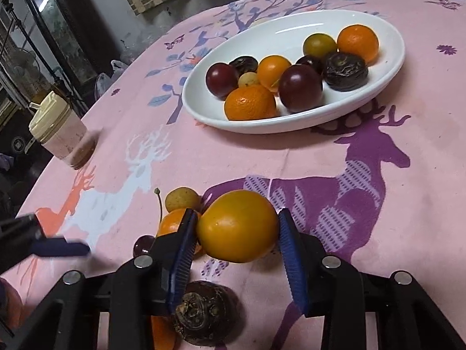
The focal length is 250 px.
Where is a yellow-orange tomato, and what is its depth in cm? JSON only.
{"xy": [237, 230], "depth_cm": 10.7}
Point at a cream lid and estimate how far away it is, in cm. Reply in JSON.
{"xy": [52, 108], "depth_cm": 29.8}
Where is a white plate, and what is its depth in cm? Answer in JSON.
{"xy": [282, 35], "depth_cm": 32.9}
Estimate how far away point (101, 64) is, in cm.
140.0
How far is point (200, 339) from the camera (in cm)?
10.8
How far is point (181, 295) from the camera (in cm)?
7.7
